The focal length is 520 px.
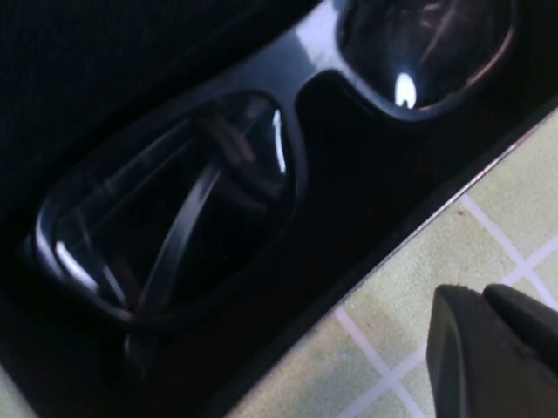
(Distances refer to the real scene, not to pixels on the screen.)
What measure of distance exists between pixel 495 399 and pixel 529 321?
31 millimetres

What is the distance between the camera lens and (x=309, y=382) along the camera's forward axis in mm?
136

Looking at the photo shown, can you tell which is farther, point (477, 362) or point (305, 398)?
point (305, 398)

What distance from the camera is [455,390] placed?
0.231ft

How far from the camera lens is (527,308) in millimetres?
100

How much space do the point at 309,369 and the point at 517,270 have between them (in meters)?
0.065

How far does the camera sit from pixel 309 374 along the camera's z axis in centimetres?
13.6

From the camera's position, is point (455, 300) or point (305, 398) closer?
point (455, 300)

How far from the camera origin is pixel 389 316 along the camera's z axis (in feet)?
0.467

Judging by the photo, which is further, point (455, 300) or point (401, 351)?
point (401, 351)

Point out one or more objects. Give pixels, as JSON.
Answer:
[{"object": "glasses", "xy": [262, 166]}]

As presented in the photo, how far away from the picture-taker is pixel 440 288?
0.113 m

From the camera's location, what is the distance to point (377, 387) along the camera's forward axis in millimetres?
137

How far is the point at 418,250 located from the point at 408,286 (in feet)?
0.035

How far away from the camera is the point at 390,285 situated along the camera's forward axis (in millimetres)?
145

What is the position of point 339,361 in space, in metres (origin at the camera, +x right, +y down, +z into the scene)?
(0.017, 0.038, 0.138)

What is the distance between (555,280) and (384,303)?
0.161 ft

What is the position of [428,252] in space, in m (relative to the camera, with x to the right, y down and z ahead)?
(0.043, 0.010, 0.148)
